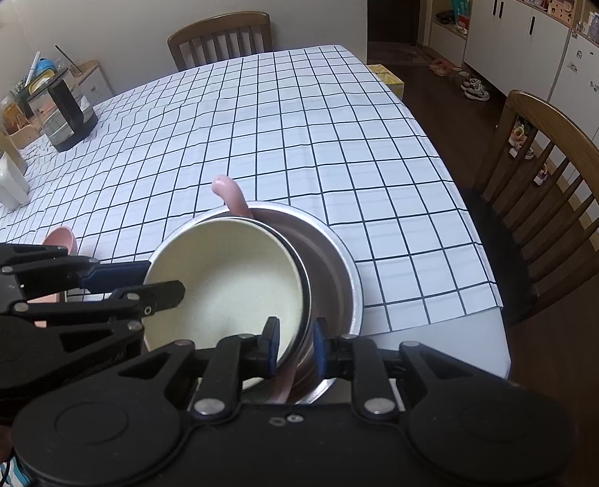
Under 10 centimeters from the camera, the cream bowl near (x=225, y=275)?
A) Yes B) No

B)

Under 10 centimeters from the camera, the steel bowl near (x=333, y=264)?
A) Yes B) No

B)

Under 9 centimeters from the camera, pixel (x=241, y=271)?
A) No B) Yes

A)

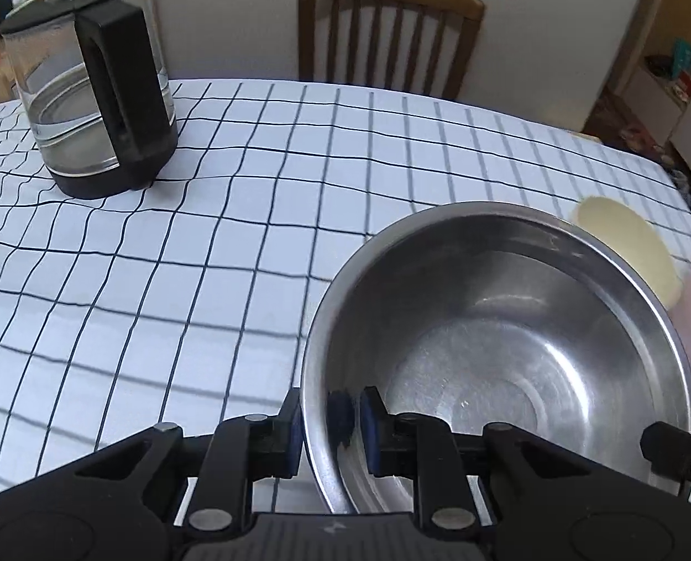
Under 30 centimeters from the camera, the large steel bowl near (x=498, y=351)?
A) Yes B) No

A)

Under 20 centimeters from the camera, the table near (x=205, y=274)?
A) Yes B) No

B)

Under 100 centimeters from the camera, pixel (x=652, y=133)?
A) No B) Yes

A)

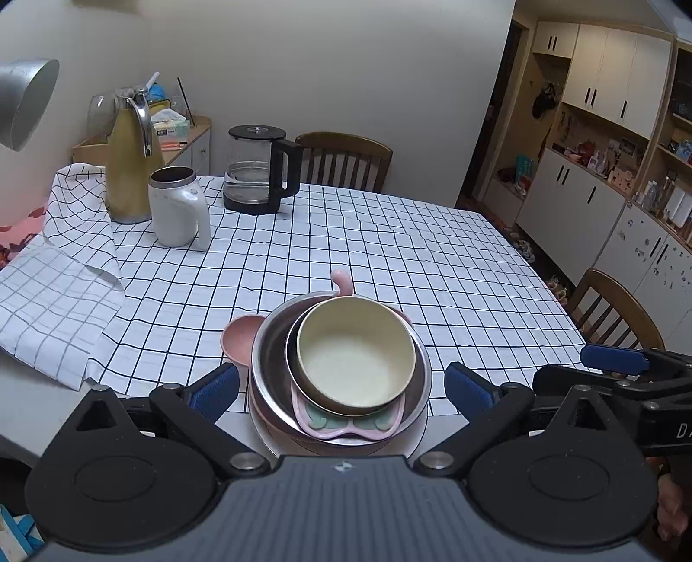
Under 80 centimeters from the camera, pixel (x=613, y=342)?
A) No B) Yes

A)

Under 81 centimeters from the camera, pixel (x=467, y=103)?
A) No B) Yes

A)

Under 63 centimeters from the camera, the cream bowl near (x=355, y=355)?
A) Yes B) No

A)

